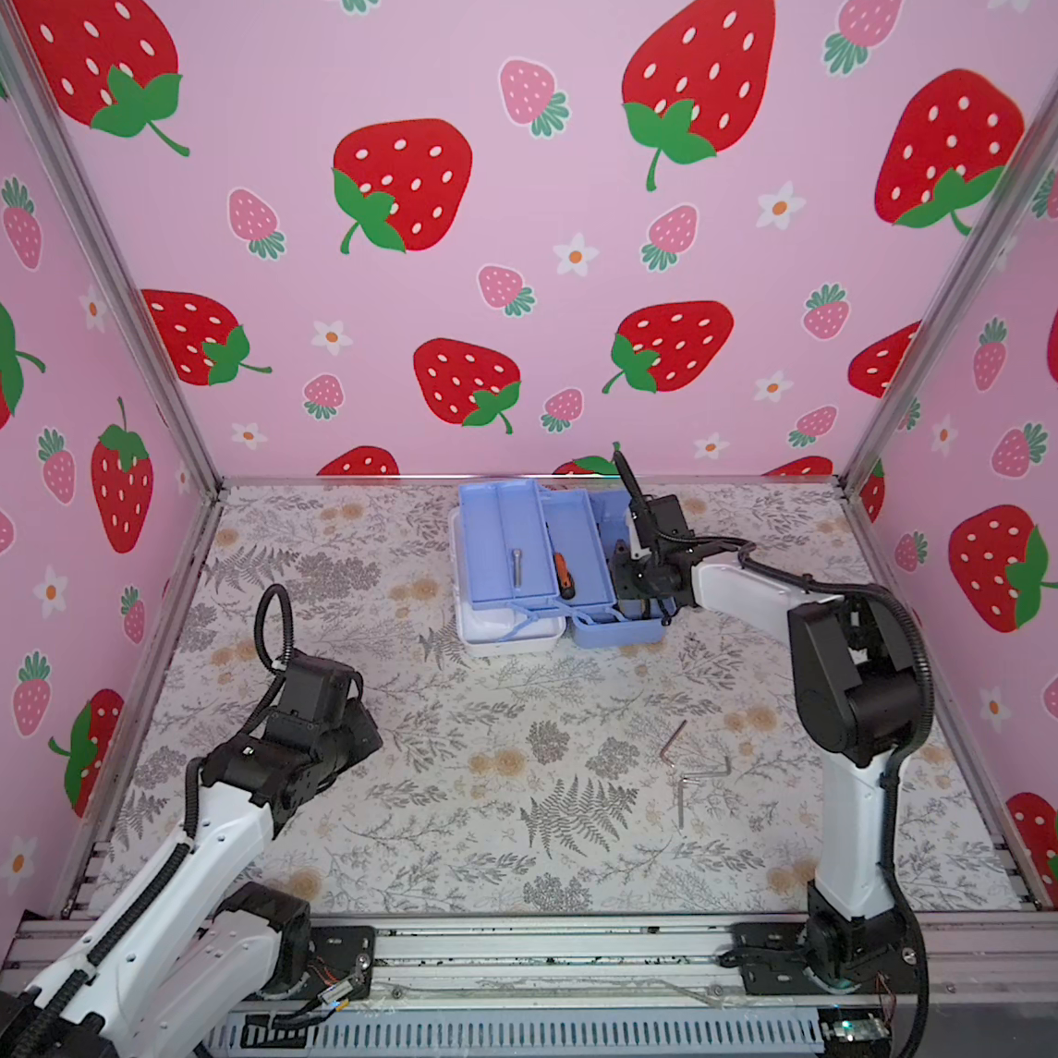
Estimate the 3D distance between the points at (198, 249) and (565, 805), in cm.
90.6
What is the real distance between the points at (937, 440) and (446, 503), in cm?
79.5
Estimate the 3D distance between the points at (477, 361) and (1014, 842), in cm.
101.1
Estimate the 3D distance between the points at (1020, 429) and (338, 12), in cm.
97.1
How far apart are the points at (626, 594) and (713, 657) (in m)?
0.18
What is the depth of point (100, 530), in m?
0.94
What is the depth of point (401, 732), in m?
0.94
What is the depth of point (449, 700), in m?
0.97
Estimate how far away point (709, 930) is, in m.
0.79
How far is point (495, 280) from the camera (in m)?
0.99
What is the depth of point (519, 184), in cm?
88.0
